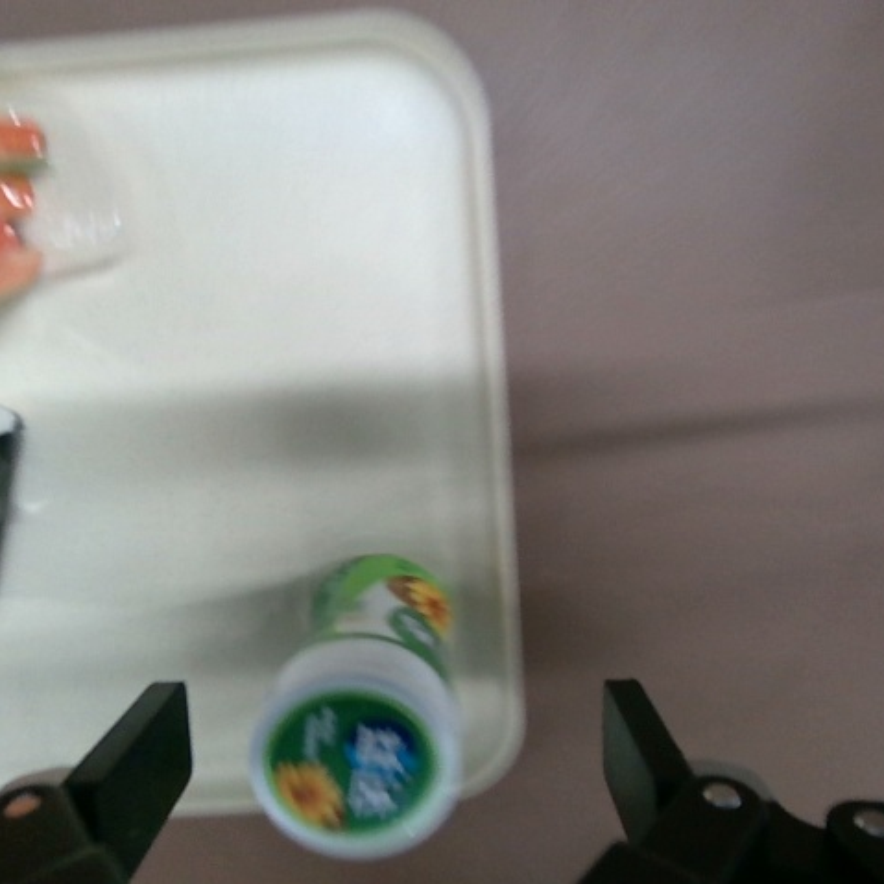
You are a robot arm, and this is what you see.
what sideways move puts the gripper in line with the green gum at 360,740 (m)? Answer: left: 0.013m
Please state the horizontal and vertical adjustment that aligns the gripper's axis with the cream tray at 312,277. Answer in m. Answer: left: 0.035m, up: 0.097m
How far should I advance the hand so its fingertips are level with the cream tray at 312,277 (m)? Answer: 0.093m
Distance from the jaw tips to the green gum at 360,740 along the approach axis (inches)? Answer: 0.9in
